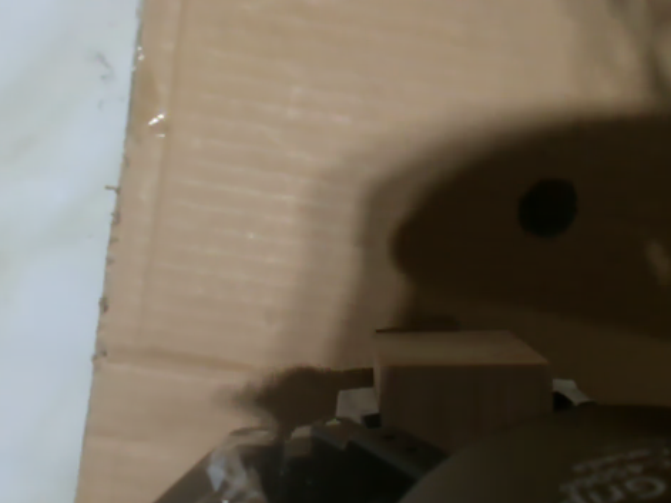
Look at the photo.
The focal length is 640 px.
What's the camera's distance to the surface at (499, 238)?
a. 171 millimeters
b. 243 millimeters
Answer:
b
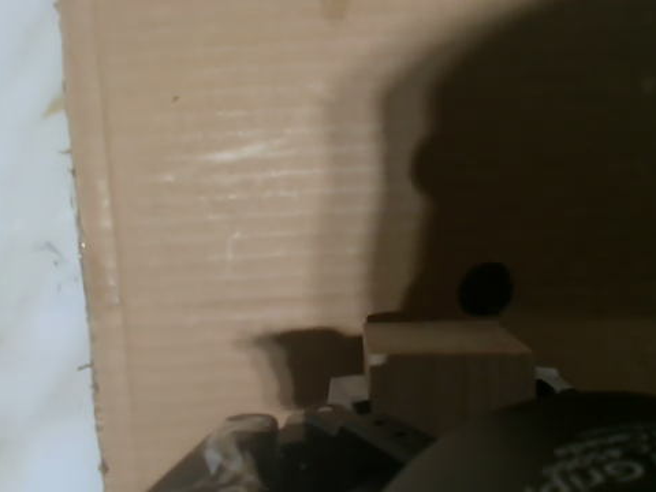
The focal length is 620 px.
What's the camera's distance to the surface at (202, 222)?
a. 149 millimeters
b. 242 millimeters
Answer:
b
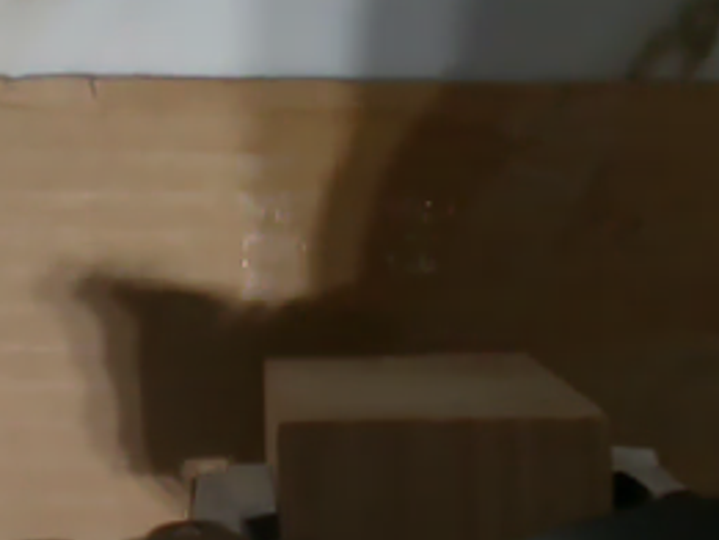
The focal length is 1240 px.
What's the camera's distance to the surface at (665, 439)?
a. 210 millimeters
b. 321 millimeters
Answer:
a
